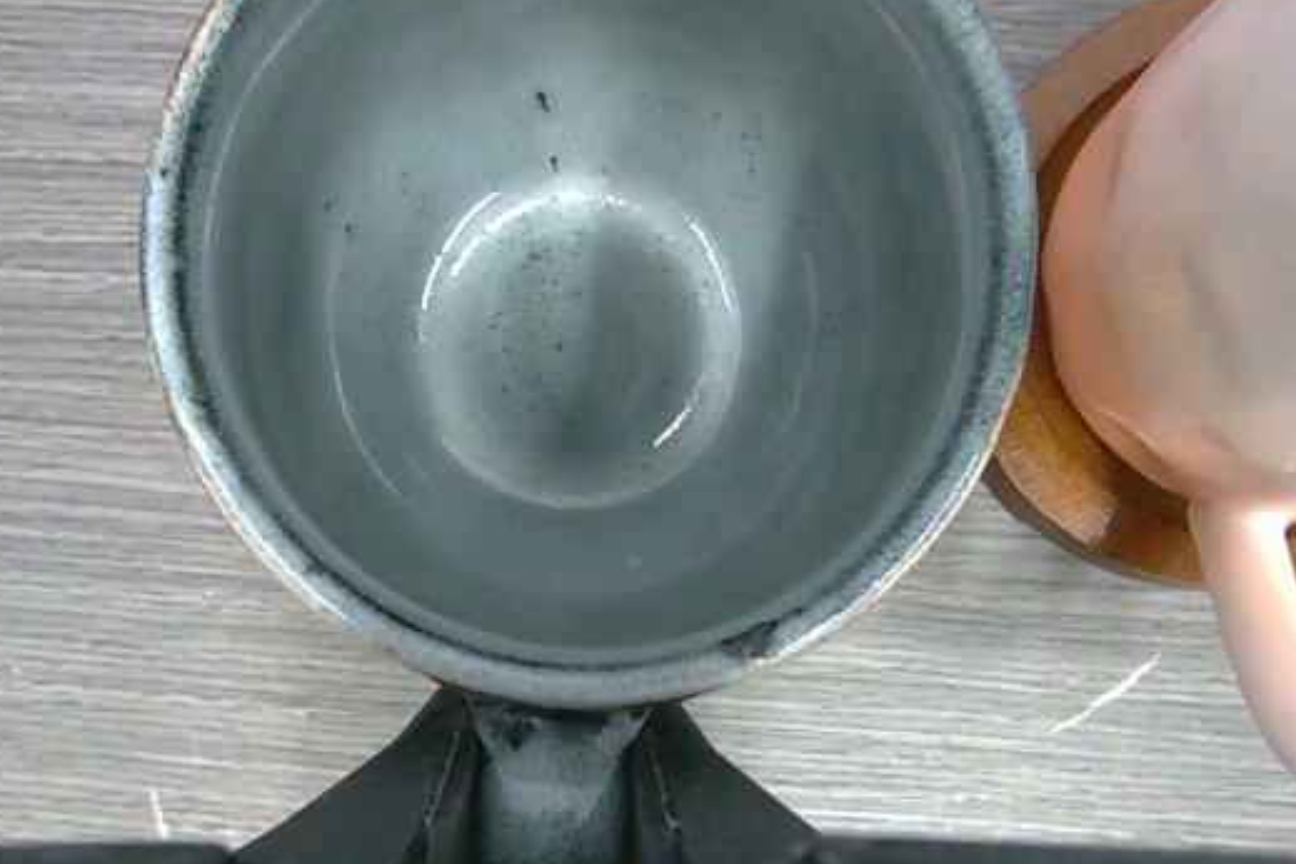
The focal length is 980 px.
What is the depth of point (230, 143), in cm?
9.3
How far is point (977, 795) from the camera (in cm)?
18.8
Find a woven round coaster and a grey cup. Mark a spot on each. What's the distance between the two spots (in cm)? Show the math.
Woven round coaster: at (1057, 478), depth: about 17.5 cm
Grey cup: at (588, 308), depth: about 13.5 cm
Difference across the image: about 8.8 cm
Depth difference = 17.5 - 13.5 = 4.0 cm
Distance = sqrt(difference across the image^2 + depth difference^2) = sqrt(8.8^2 + 4.0^2) = 9.7 cm
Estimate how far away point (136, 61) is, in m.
0.189
